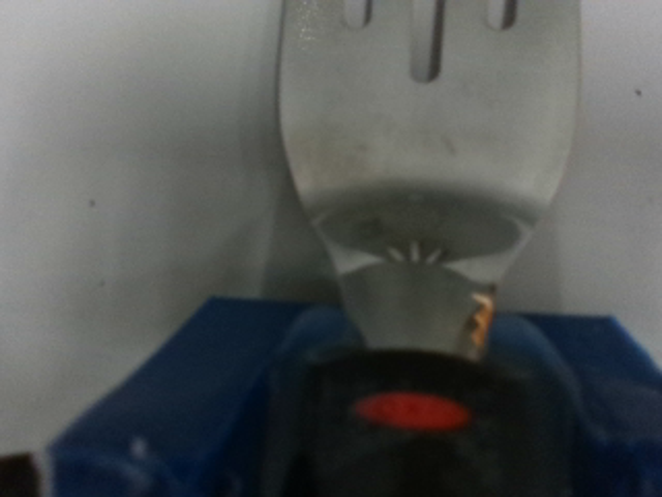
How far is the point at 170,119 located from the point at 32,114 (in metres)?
0.022

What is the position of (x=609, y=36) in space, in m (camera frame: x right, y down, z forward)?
(0.039, -0.031, 0.093)

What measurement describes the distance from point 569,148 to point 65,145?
0.074 m

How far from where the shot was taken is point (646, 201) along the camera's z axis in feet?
0.294

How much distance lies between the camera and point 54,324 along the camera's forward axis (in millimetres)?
95

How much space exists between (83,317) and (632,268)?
0.079 metres

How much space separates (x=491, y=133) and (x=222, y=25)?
0.147 feet

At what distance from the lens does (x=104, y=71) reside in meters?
0.099

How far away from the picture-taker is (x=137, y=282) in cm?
9.4

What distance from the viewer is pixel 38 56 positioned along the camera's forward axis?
0.328 feet

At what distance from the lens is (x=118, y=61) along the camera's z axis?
99 millimetres

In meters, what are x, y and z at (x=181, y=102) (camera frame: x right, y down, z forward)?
(-0.024, -0.022, 0.097)

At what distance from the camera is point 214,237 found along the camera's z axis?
94 mm

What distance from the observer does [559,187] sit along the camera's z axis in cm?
9.1

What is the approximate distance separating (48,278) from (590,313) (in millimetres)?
79

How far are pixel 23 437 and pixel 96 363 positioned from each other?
0.015 metres

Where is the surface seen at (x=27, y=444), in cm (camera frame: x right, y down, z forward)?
(-4.6, 2.9, 9.3)

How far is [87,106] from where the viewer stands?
3.86 inches
